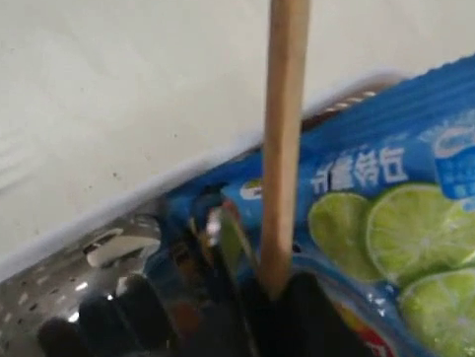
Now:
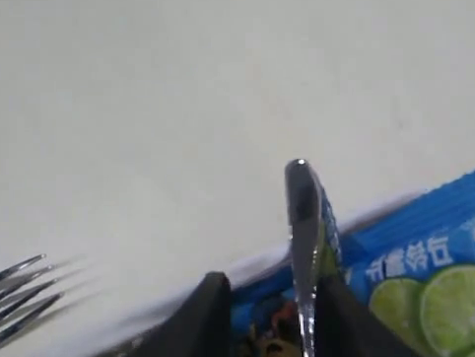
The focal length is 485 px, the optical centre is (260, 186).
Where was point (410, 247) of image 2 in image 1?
[360, 156]
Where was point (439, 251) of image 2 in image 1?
[392, 166]
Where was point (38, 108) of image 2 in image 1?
out of view
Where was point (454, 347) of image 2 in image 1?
[402, 271]
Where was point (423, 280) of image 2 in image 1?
[371, 197]
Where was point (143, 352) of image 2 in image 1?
on the gripper
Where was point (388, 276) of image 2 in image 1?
[333, 189]
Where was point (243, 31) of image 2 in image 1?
out of view
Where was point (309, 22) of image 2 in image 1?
out of view
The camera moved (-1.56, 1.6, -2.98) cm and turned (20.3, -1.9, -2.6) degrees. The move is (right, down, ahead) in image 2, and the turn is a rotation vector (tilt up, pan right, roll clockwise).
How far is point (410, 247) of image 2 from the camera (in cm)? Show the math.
Match in image 1: (360, 156)
Lens distortion: small
With the camera's turn undone = (360, 156) rotated by (-20.3, 1.9, 2.6) degrees = (379, 338)
Parallax in y = 338 - 247 = 91 px
Pixels from centre = 338 - 186 = 152 px
Depth = (focal length · move down - pixels from centre · move ahead) / parallax = (485 · 1.6 - 152 · (-2.98)) / 91 = (776 - (-452.96)) / 91 = 1228.96 / 91 = 13.5 cm
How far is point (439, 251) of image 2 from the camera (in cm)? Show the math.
Match in image 1: (392, 166)
Lens distortion: small
With the camera's turn undone = (392, 166) rotated by (-20.3, 1.9, 2.6) degrees = (414, 351)
Parallax in y = 351 - 251 = 100 px
Pixels from centre = 351 - 186 = 165 px
Depth = (focal length · move down - pixels from centre · move ahead) / parallax = (485 · 1.6 - 165 · (-2.98)) / 100 = (776 - (-491.7)) / 100 = 1267.7 / 100 = 12.7 cm
